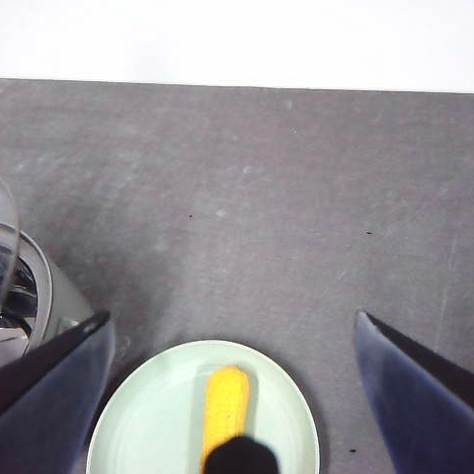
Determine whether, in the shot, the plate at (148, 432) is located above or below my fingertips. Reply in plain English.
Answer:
The plate at (148, 432) appears below the fingertips in the shot.
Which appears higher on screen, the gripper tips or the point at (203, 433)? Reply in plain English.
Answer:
The gripper tips are higher in the picture.
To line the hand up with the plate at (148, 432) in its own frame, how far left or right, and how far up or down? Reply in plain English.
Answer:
You'd move 7.8 centimetres left and 24.4 centimetres down.
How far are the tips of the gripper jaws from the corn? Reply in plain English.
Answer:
I'd put it at 28.0 centimetres.
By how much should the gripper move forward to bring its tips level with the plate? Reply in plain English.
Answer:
Approximately 20.2 centimetres.
